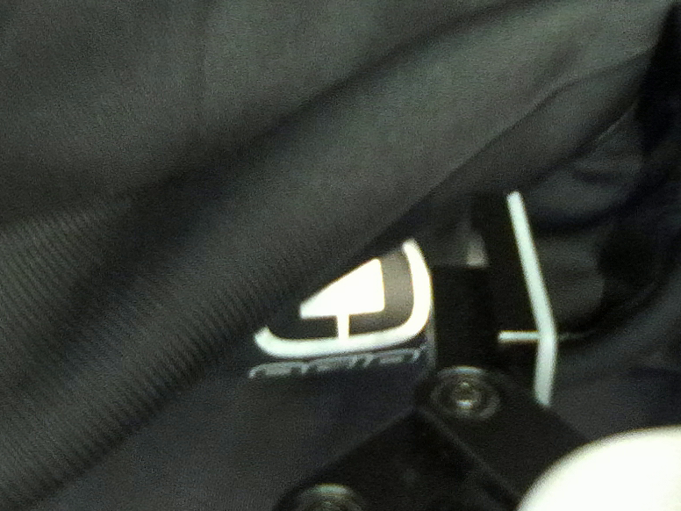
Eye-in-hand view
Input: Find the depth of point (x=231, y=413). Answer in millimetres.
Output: 216 millimetres
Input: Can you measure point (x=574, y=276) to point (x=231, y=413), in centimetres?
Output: 8.7 centimetres
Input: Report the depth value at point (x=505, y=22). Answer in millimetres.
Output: 178 millimetres
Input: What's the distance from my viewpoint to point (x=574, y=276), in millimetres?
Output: 218 millimetres
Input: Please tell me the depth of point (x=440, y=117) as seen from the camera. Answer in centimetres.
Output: 17.3 centimetres
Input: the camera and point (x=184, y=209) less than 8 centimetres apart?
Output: no
